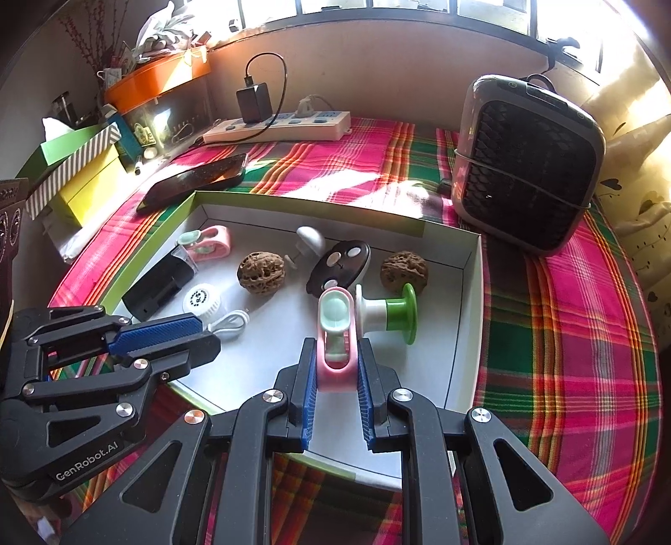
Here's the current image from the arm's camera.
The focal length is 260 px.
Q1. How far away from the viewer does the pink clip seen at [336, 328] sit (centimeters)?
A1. About 11 centimeters from the camera.

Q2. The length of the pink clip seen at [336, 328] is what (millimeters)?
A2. My estimate is 49 millimeters.

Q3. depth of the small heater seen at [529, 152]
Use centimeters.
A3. 12 centimeters, roughly.

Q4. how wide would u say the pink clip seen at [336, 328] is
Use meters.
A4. Around 0.02 meters across.

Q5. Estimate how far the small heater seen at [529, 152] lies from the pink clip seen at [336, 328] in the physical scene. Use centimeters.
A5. 17 centimeters

